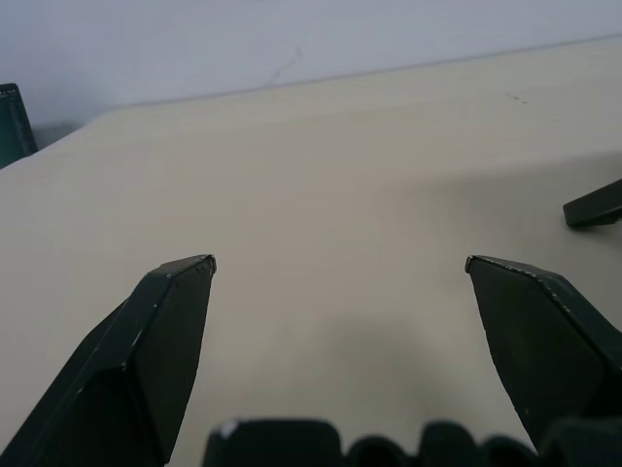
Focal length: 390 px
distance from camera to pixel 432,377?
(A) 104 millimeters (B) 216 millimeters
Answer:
A
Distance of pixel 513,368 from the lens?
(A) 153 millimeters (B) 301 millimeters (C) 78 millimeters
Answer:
C
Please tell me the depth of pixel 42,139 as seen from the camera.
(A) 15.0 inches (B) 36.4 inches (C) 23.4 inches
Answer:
C
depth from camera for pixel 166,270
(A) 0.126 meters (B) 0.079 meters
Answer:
B
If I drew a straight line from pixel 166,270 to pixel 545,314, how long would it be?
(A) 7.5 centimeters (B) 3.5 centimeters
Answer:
A
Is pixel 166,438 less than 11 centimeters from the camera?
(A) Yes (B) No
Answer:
A
